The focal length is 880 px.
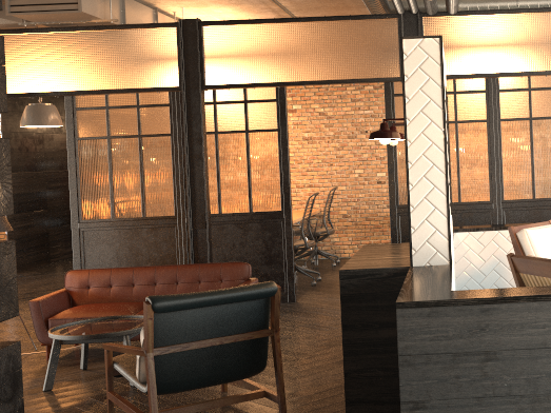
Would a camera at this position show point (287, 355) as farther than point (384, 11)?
No

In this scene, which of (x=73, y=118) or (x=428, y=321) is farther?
(x=73, y=118)

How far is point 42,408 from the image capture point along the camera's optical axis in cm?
593

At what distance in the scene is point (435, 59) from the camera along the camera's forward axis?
4.80 m

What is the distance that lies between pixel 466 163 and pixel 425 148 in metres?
4.10

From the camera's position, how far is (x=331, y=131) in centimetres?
1279

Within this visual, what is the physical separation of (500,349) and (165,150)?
243 inches

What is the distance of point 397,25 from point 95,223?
12.4ft

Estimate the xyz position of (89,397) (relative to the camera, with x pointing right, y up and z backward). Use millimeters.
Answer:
(-1125, -1208, -6073)

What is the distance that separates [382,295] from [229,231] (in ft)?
14.8

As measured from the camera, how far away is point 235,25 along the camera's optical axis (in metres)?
8.11

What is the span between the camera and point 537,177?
8652mm

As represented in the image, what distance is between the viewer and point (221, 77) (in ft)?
26.8

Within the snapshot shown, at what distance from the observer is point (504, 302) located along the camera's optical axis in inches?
144

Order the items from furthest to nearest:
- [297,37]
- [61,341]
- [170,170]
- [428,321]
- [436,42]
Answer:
[170,170]
[297,37]
[61,341]
[436,42]
[428,321]

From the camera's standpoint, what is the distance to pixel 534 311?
11.9 feet

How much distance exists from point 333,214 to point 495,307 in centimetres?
919

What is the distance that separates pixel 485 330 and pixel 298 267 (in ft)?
22.3

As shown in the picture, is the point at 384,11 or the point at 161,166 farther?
the point at 161,166

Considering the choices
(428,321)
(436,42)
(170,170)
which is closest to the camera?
(428,321)

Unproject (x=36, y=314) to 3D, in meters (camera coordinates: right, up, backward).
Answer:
(-1.74, -0.81, -7.33)

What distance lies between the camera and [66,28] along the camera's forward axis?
8.39 m

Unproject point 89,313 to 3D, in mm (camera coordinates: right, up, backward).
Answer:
(-1358, -808, -7275)
